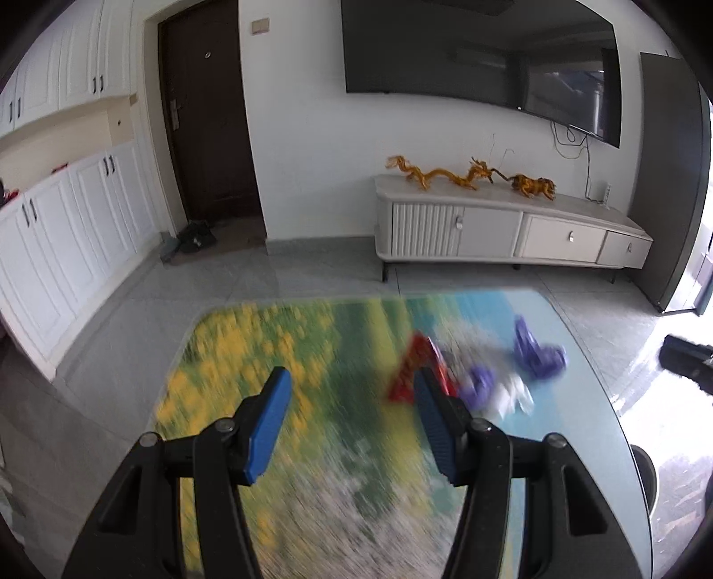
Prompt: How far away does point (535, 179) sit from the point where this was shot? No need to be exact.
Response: 110 centimeters.

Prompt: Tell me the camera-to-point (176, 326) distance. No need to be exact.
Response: 109 centimeters.

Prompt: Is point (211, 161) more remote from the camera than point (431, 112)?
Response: Yes.

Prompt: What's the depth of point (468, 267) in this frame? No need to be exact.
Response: 129 centimeters.

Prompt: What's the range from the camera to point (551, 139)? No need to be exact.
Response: 96 centimeters.

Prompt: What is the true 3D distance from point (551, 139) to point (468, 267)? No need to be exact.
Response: 88 centimeters.

